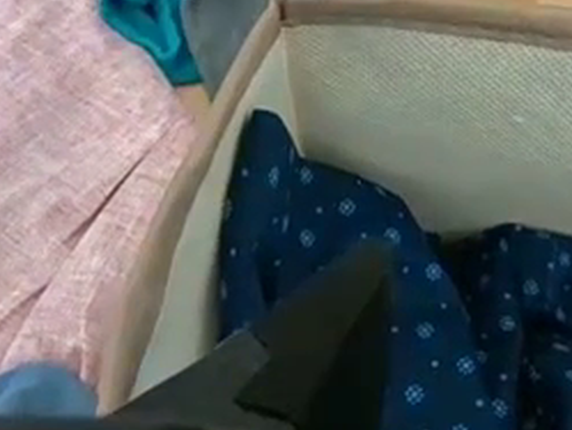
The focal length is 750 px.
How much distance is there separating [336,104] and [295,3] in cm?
3.5

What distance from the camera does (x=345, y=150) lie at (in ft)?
0.700

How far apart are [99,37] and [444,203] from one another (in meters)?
0.250

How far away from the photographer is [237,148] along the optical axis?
17.1cm

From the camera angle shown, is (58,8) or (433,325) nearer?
(433,325)

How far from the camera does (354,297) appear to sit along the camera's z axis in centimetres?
8.4

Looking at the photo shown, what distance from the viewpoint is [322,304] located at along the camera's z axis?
0.268 feet

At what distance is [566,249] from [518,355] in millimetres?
39

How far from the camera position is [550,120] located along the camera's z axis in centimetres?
18.3

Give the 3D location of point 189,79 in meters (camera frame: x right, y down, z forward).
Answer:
(-0.052, -0.076, 0.420)

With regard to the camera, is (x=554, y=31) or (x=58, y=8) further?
(x=58, y=8)

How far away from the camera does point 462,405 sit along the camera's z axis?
8.14 inches

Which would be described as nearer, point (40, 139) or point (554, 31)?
point (554, 31)

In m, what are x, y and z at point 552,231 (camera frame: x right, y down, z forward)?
(0.088, 0.006, 0.237)

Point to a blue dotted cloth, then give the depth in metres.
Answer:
(513, 320), 0.232 metres

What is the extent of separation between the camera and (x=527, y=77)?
0.565 ft

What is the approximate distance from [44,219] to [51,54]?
96 mm

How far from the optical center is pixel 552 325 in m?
0.241
